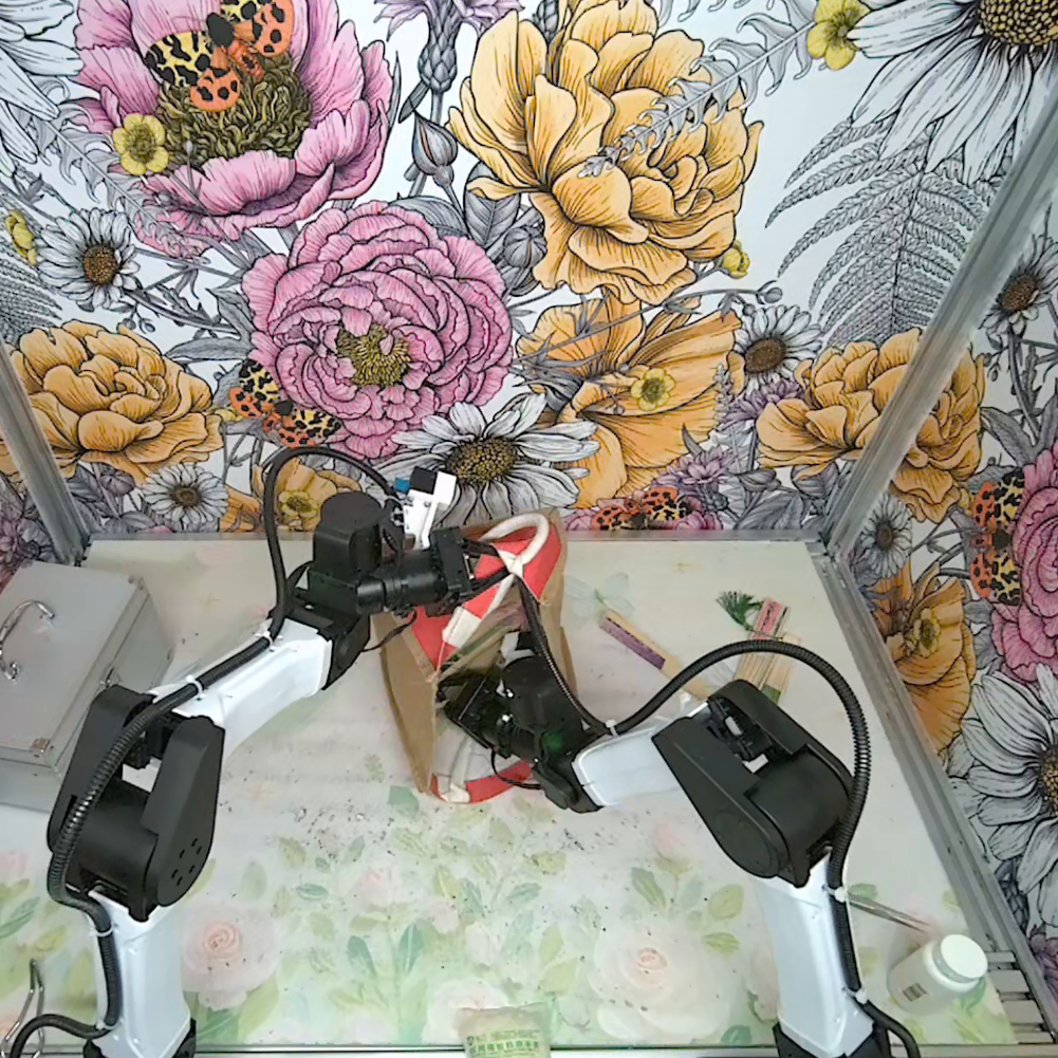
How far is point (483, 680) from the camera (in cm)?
92.7
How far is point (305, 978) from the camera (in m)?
0.830
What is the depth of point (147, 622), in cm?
99.7
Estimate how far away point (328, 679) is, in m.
0.710
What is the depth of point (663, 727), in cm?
62.3
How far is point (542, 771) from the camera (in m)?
0.823
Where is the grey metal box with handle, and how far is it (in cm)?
(69, 629), 92.5 cm
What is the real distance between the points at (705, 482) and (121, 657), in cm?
85.9
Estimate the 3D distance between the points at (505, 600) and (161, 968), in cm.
46.4
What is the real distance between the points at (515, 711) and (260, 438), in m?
0.561
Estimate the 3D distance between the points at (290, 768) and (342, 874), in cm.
15.1
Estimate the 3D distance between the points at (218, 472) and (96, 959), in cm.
76.0
